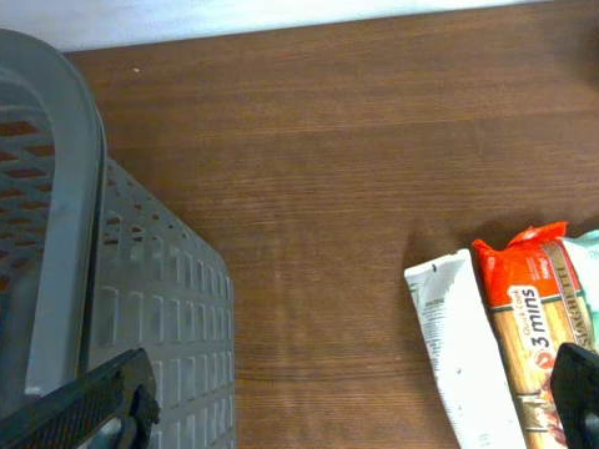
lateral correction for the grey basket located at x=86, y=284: left
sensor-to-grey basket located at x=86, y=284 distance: 14.8 centimetres
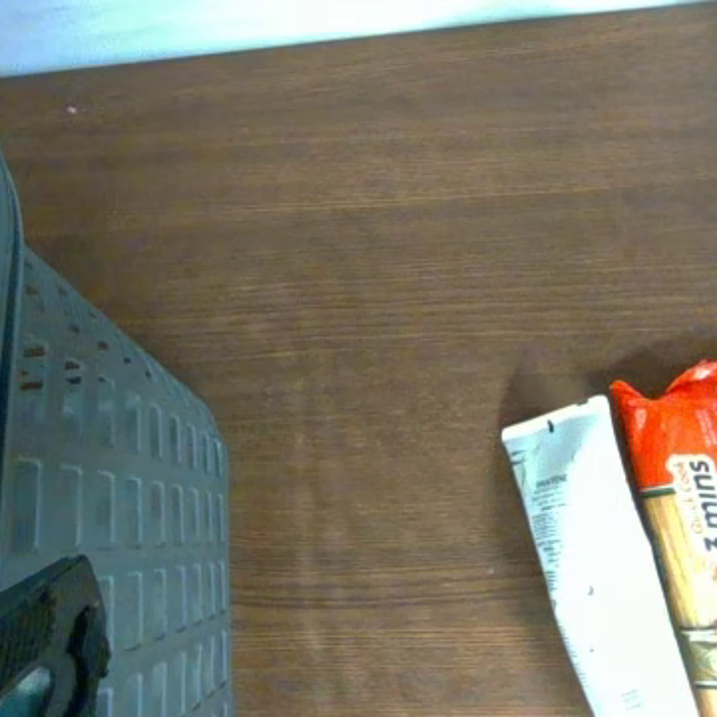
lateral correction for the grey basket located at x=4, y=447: left
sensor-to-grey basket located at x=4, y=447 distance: 14.8 centimetres
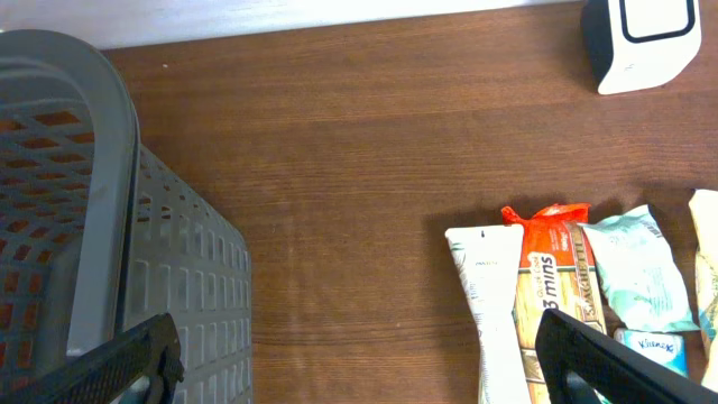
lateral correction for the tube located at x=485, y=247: right
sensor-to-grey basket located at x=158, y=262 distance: 20.8 centimetres
